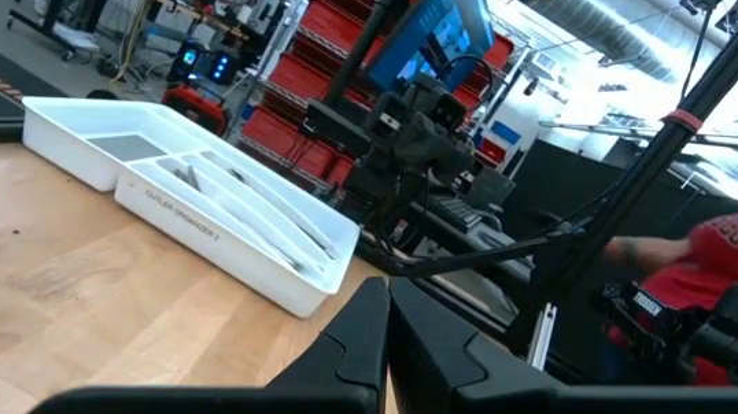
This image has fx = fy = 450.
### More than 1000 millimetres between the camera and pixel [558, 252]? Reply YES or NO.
NO.

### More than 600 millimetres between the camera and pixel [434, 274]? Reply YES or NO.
YES.

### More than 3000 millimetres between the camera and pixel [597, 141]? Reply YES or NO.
YES.

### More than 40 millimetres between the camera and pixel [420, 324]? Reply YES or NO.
YES.

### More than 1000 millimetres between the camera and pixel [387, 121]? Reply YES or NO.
NO.

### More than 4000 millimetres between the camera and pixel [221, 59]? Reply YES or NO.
YES.

